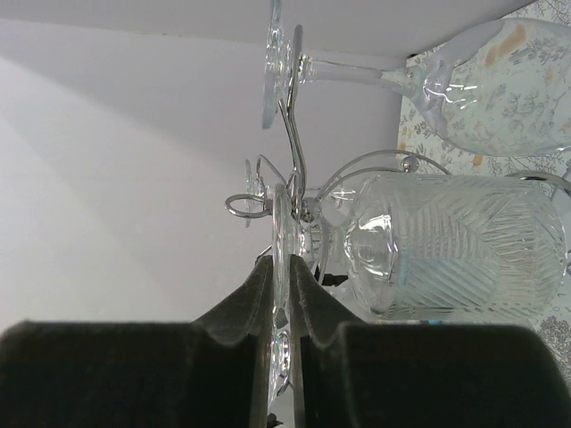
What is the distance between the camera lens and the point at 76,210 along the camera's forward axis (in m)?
0.75

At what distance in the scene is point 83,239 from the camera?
76.1 centimetres

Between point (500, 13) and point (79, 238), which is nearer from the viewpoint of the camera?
point (500, 13)

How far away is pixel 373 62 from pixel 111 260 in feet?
2.38

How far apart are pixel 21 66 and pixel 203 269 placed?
54.3cm

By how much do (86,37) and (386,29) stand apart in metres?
0.57

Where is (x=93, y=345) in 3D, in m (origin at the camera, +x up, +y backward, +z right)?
(-0.012, -0.033, -0.019)

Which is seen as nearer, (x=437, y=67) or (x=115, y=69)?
(x=437, y=67)

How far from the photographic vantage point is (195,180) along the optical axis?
769 millimetres

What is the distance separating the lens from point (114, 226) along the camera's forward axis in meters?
0.77

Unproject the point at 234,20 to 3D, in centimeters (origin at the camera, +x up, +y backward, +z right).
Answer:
(34.9, -61.5, -9.1)

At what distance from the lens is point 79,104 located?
70.1 cm

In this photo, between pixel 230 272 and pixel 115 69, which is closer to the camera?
pixel 115 69

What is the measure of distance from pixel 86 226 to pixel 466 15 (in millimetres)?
812

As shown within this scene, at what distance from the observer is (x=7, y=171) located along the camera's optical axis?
2.322 ft

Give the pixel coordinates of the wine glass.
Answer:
(428, 259)

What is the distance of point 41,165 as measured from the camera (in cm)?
71.5

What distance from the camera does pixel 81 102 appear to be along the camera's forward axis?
701mm
